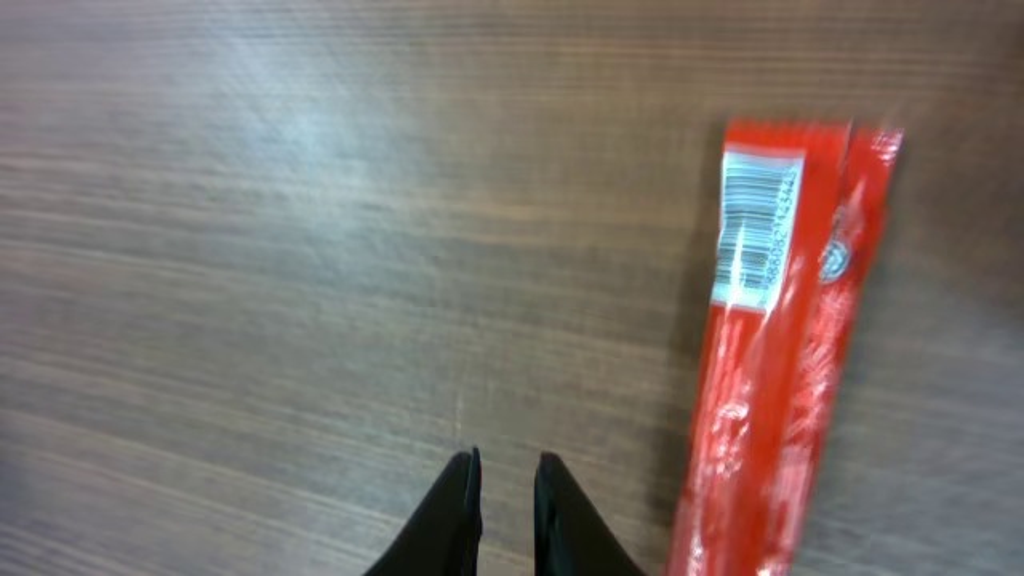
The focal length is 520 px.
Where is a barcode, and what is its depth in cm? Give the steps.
Position in the image: (759, 176)
Endpoints: (750, 307), (763, 155)
Apparent size = sqrt((763 - 750)**2 + (307 - 155)**2) = 153 px
Real size ~ 3.1 cm
Depth = focal length * real size / apparent size = 520 * 3.1 / 153 = 10.5 cm
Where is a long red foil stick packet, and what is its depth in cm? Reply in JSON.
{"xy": [784, 202], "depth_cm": 10.2}
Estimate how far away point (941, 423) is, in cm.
11.1
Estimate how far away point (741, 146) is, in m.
0.106
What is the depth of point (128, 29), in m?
0.160
